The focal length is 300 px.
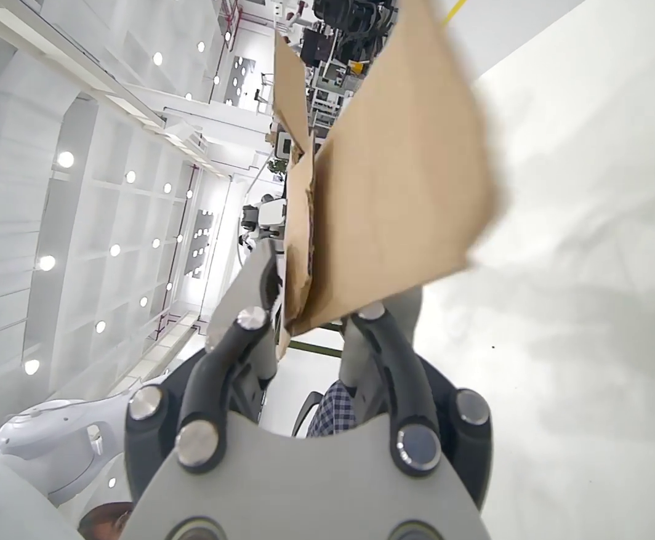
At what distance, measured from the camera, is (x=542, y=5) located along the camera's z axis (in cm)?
101.7

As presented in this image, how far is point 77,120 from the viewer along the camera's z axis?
3.850 metres

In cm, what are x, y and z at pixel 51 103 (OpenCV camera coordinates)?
(-366.7, -217.1, 331.9)

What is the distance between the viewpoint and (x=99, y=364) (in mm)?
4804

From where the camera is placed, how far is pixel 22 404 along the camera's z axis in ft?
11.707

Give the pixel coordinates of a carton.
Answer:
(389, 187)

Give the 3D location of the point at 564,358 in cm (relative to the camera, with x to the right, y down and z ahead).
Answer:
(19.9, 7.5, 24.7)

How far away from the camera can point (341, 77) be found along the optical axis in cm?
342.3

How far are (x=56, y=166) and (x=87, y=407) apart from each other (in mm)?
5199

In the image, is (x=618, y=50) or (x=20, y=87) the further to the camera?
(x=20, y=87)

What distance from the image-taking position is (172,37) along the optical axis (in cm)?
477.4

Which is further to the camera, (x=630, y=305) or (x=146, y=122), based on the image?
(x=146, y=122)

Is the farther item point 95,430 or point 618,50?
point 95,430

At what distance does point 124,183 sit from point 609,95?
6169 mm

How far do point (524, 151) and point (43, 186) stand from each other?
5.299 metres

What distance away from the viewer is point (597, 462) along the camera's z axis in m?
0.206

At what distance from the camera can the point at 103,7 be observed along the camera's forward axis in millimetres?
3295

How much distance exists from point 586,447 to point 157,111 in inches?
240.69
